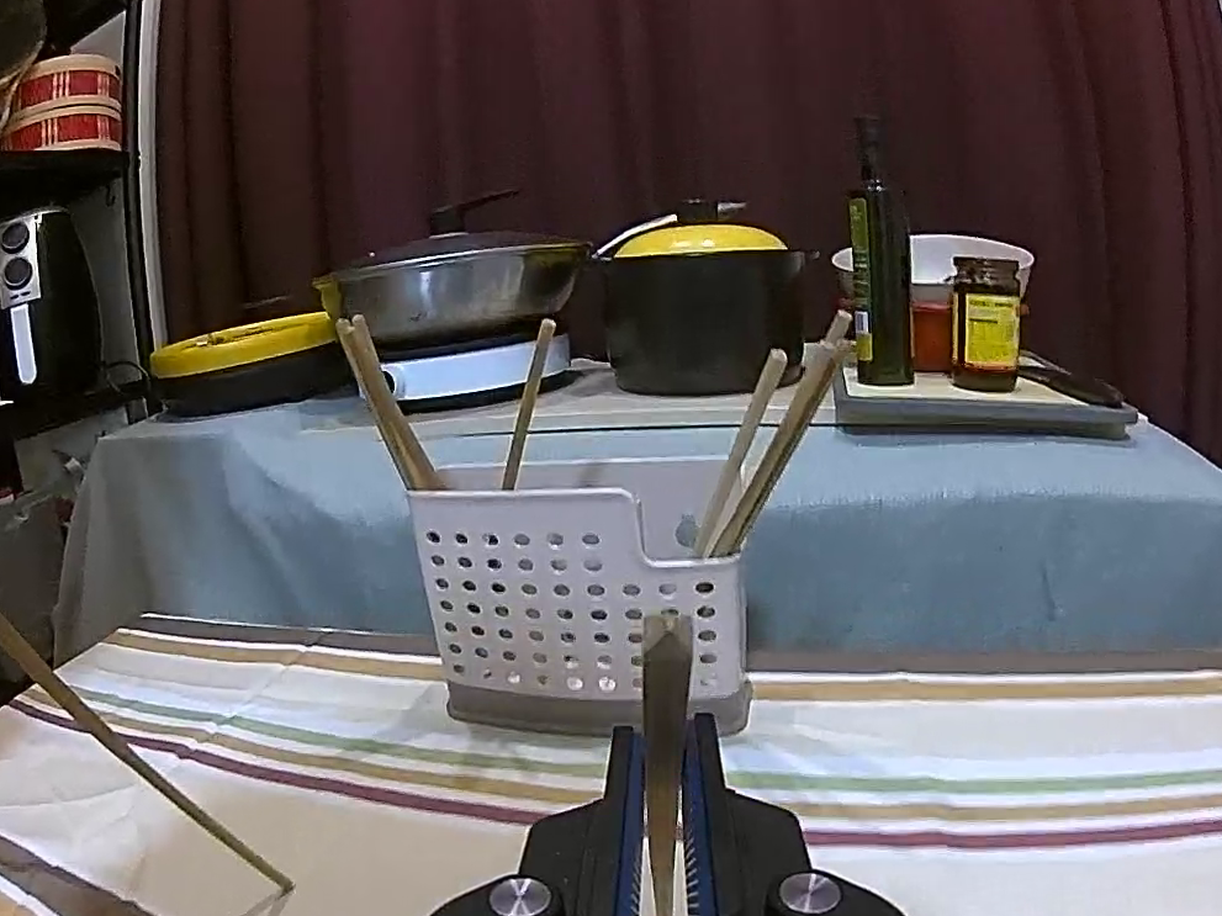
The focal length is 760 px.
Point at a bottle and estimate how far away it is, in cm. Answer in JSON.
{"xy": [881, 233], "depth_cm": 65.3}
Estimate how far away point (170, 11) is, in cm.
90.0
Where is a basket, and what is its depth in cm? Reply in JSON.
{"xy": [544, 578], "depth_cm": 40.7}
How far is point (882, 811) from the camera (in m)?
0.35
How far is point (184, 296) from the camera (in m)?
1.12
